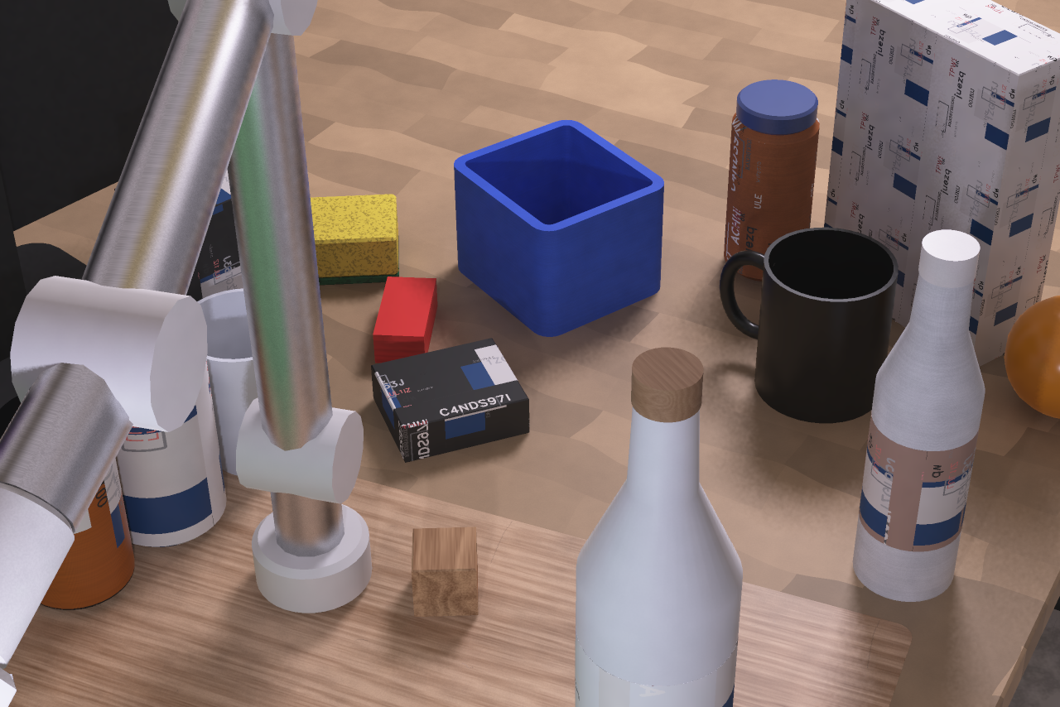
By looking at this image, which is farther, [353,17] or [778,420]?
[353,17]

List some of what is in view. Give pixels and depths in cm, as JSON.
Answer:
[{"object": "block", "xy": [405, 318], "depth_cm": 128.4}, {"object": "bin", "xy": [570, 252], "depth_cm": 127.1}]

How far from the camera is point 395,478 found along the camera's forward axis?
118.5cm

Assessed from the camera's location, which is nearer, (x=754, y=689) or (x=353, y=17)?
(x=754, y=689)

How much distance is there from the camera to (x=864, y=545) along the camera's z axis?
3.569ft

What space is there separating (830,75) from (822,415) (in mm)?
484

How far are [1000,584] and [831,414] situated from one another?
0.174m

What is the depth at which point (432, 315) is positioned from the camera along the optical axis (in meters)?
1.311

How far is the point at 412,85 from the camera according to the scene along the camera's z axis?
5.257 ft

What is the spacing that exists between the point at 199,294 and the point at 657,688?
47.8 cm

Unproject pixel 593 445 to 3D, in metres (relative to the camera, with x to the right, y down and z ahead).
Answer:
(0.041, 0.060, 1.209)

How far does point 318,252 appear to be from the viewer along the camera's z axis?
4.402ft

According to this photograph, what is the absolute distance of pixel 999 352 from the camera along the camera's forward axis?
1.278 metres

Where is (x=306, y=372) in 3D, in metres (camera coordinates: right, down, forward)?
(-0.120, 0.010, 0.998)

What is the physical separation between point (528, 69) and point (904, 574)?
69.7 cm

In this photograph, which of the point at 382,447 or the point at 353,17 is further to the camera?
the point at 353,17

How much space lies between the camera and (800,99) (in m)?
1.291

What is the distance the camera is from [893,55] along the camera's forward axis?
47.97 inches
